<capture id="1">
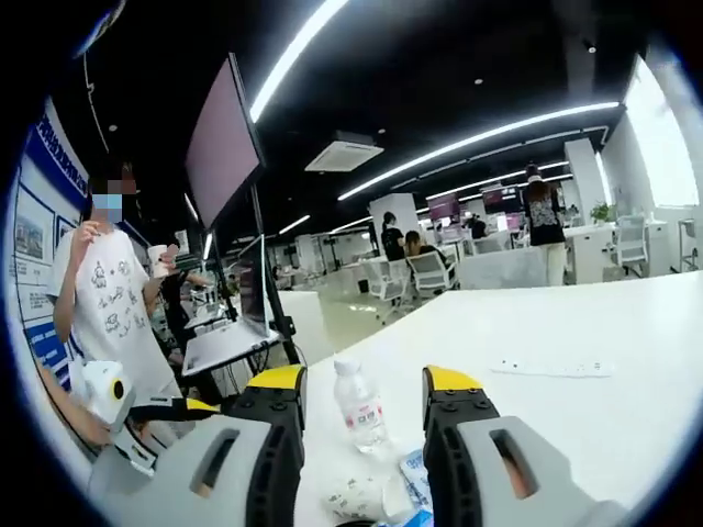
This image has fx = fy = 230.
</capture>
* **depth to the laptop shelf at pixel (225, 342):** 0.53 m
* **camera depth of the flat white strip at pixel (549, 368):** 0.32 m
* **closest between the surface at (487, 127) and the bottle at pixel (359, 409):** The bottle at pixel (359, 409)
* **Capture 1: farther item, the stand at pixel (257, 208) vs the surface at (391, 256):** The surface at (391, 256)
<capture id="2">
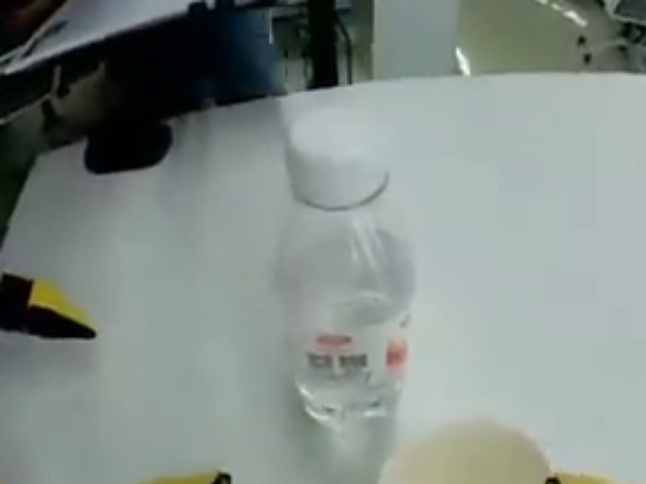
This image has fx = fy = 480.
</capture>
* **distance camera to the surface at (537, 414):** 0.25 m
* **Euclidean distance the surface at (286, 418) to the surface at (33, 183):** 0.40 m
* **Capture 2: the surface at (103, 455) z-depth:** 0.25 m
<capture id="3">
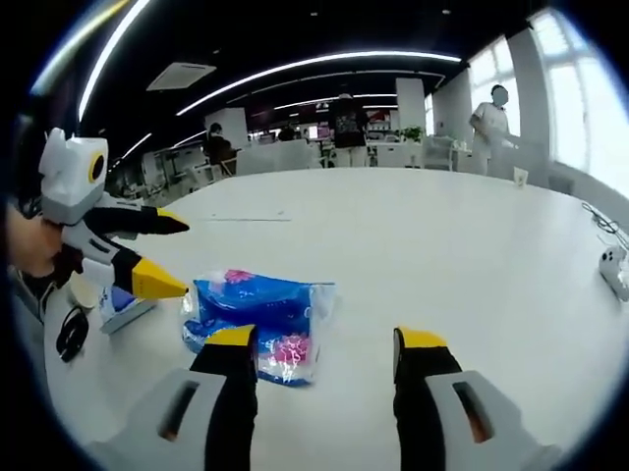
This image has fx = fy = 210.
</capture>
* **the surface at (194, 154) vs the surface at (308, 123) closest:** The surface at (308, 123)
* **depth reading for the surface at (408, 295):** 0.19 m
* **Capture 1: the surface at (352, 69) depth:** 1.61 m
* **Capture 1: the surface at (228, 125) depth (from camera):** 0.40 m
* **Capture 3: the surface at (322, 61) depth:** 3.01 m
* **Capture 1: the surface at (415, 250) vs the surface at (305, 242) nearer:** The surface at (415, 250)
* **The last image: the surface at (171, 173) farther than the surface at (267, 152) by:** 3.17 m
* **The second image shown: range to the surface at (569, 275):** 0.32 m
